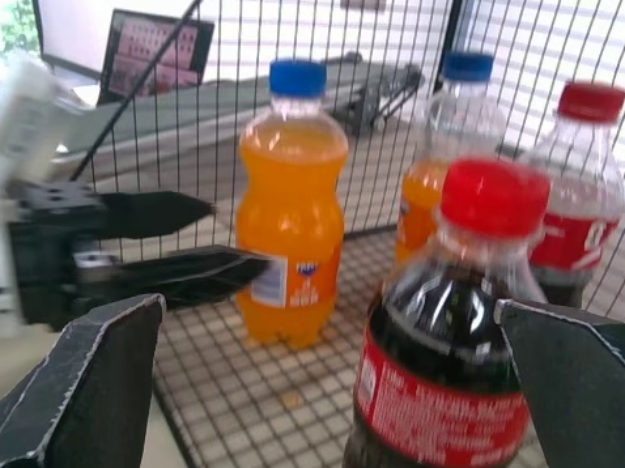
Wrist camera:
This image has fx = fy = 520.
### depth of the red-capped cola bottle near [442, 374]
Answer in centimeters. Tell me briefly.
It's 16.4 cm away.

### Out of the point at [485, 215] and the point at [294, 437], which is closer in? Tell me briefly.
The nearer one is the point at [485, 215].

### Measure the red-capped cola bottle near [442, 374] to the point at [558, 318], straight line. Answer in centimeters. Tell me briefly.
I get 8.4 cm.

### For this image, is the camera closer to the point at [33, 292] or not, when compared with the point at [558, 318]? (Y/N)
N.

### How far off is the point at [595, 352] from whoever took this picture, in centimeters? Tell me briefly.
I'd estimate 7.5 cm.

